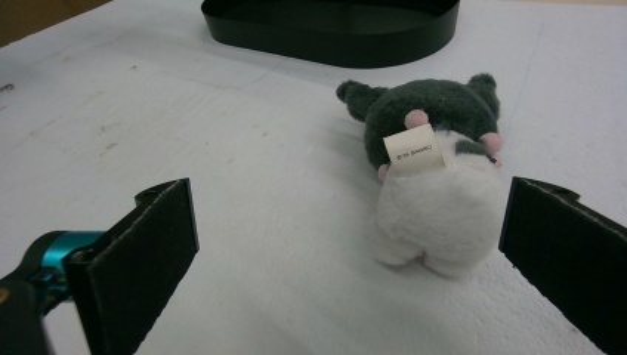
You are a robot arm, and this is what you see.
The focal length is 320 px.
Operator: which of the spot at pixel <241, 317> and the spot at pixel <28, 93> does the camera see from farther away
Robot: The spot at pixel <28, 93>, by depth.
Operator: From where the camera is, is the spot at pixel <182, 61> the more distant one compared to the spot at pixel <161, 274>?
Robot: yes
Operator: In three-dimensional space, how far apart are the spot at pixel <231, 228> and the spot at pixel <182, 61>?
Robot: Somewhere around 24.5 cm.
